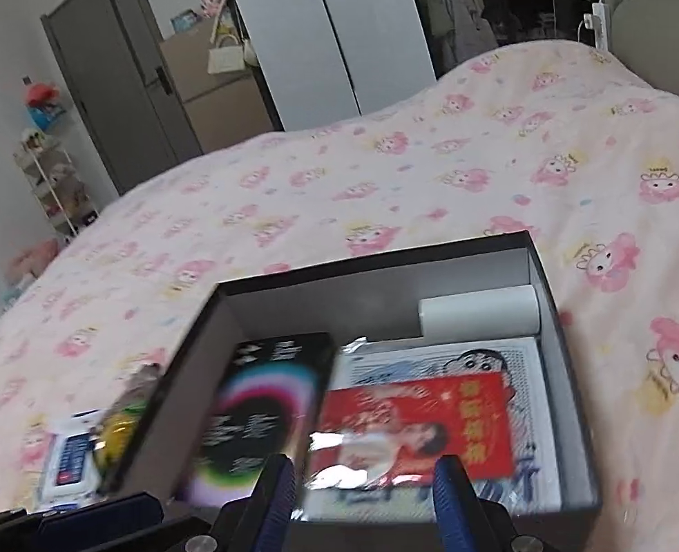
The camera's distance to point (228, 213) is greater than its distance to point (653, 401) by 63.7 cm.
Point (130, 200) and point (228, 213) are 67.7 cm apart.
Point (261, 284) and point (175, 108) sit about 262.4 cm from each other.
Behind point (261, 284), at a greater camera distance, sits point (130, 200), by 92.2 cm.
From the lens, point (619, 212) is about 42.0 cm away.
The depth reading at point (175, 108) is 253.8 cm.
